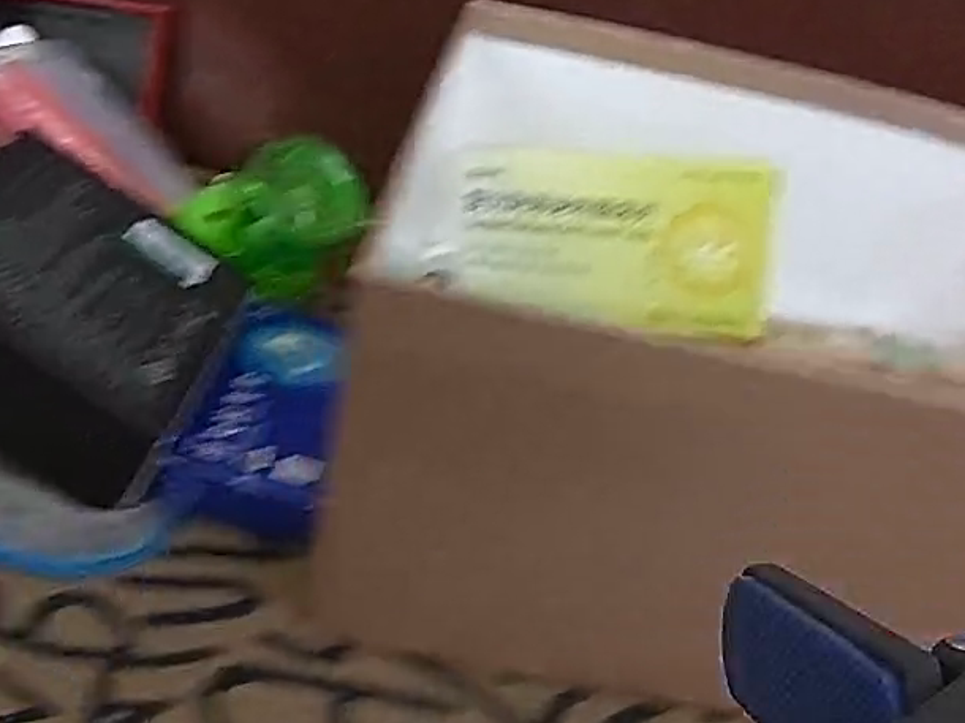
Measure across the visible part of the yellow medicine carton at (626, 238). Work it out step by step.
Actual size ≈ 11.8 cm
Endpoints: (459, 222), (773, 253)
Apparent size = sqrt((773 - 459)^2 + (253 - 222)^2) = 316 px
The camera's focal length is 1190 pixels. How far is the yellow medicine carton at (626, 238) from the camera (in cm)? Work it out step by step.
Depth = focal length * actual size / apparent size = 1190 * 11.8 / 316 = 44.4 cm
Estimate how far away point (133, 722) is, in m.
0.281
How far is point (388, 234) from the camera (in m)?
0.292
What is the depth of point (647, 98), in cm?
49.7
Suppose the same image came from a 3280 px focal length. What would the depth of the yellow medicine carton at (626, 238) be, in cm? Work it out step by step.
Depth = focal length * actual size / apparent size = 3280 * 11.8 / 316 = 122.5 cm
